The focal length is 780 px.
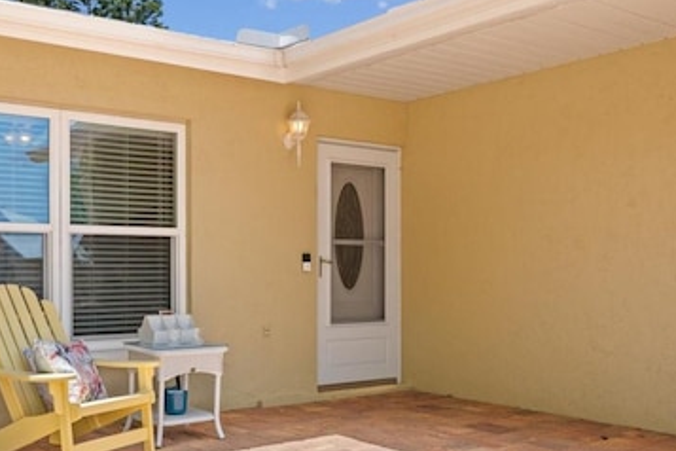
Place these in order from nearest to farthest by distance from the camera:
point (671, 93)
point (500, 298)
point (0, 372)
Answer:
1. point (0, 372)
2. point (671, 93)
3. point (500, 298)

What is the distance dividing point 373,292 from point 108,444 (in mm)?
3275

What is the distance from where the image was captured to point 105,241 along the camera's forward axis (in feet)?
17.2

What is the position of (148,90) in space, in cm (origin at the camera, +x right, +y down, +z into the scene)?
(-132, -94, 541)

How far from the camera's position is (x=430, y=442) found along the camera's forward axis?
483 centimetres

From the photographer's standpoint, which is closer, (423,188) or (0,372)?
(0,372)

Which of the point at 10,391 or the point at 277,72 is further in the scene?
the point at 277,72

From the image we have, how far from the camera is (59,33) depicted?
488cm

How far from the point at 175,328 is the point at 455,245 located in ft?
8.65

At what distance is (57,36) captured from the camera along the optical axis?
4888 mm

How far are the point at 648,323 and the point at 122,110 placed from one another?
12.4 feet

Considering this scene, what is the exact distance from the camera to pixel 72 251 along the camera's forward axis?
16.6 ft

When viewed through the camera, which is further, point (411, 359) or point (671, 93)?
point (411, 359)

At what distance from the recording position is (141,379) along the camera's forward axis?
13.8 feet

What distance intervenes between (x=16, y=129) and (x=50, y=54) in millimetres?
536

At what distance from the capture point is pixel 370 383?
263 inches

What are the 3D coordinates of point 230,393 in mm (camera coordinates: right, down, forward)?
(-809, 1257, 5749)

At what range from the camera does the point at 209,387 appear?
5.71 meters

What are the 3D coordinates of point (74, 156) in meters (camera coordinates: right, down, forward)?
(-1.76, -0.46, 5.12)

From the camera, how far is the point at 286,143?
614 cm

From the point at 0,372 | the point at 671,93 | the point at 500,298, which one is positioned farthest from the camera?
the point at 500,298

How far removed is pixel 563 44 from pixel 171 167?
9.11 ft

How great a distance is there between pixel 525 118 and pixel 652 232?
51.6 inches
